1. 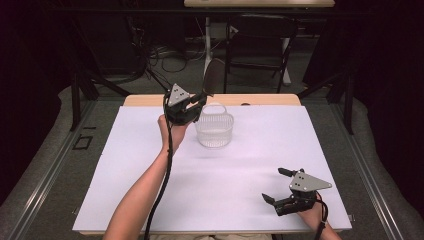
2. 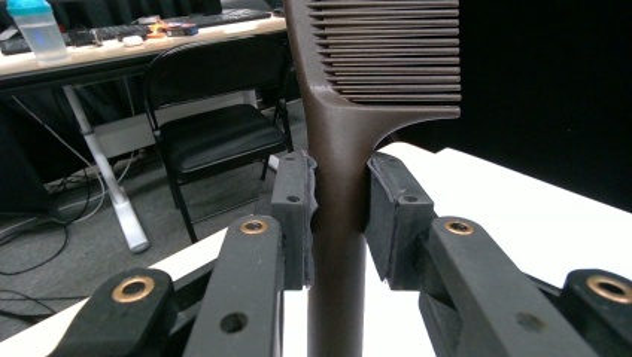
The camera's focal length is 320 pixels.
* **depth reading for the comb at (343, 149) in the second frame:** 9.9 cm
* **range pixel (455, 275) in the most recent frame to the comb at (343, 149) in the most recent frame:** 5.0 cm
